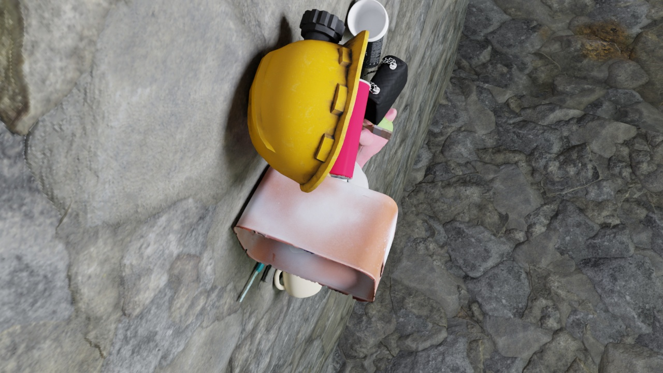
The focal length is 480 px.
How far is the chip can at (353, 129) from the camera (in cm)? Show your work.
Edge pixels: (369, 84), (339, 178)
True size across the line of sight: about 22.3 cm
Size in the image = sqrt((369 - 339)^2 + (178 - 84)^2) = 99 px
Depth = focal length * true size / size in the image = 480 * 22.3 / 99 = 108.1 cm
